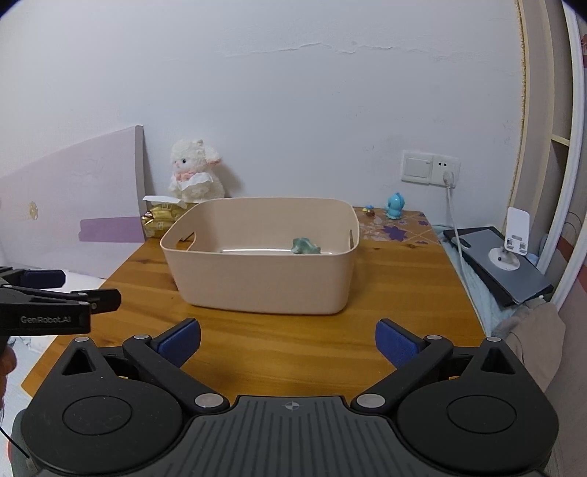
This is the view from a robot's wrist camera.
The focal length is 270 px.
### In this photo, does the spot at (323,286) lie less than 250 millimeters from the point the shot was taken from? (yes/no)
no

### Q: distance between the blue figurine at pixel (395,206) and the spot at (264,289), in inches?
17.7 inches

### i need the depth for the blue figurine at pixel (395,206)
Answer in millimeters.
650 millimeters

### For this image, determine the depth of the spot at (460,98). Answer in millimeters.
528 millimeters

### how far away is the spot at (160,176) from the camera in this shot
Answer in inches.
30.9 inches

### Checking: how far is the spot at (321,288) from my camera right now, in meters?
0.357 meters

